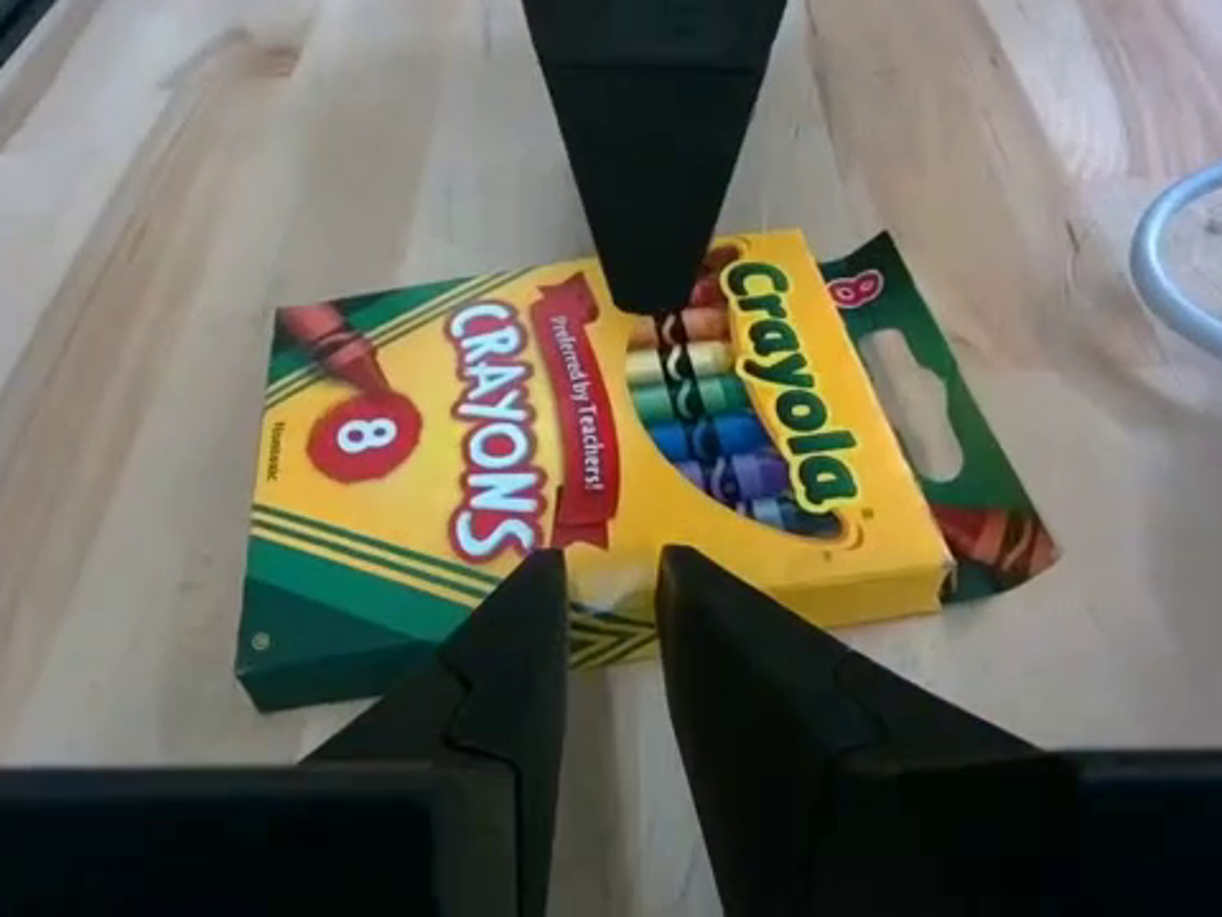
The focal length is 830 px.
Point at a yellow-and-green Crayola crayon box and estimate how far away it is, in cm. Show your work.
Position in the image: (505, 421)
Endpoints: (252, 515), (881, 418)
Span in pixels = sqrt((881 - 252)^2 + (515 - 418)^2) = 636 px
Real span ≈ 9.6 cm
Distance from the camera = focal length * real span / span in pixels = 830 * 9.6 / 636 = 12.5 cm
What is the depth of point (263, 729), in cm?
11.2
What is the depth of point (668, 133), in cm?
11.7
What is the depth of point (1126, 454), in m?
0.117
